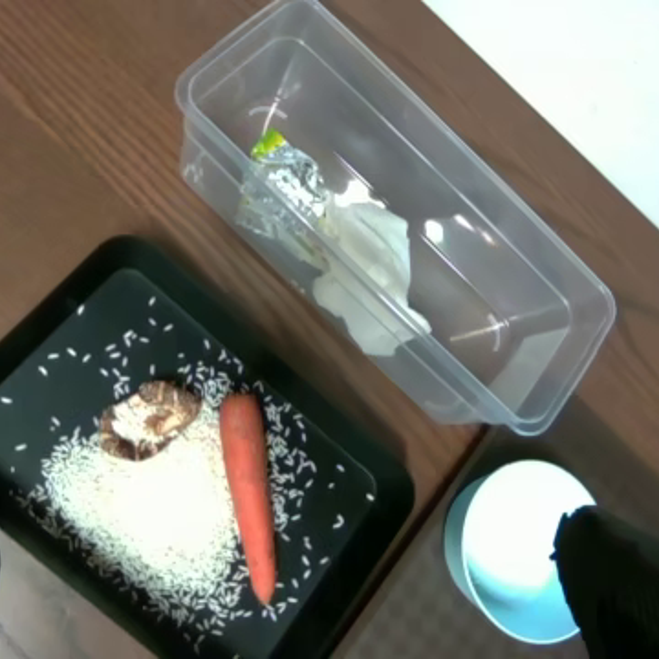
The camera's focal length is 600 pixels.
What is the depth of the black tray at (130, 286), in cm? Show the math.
Actual span ≈ 29.3 cm
Edge pixels: (11, 332), (350, 616)
Span in pixels = √((350 - 11)² + (616 - 332)²) = 442 px
Distance = focal length · actual span / span in pixels = 600 · 29.3 / 442 = 39.8 cm
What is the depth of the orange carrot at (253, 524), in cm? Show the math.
Actual span ≈ 13.3 cm
Edge pixels: (238, 397), (263, 602)
Span in pixels = √((263 - 238)² + (602 - 397)²) = 207 px
Distance = focal length · actual span / span in pixels = 600 · 13.3 / 207 = 38.6 cm
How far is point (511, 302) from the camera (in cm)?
47.9
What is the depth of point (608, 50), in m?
0.489
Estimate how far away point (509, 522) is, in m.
0.452
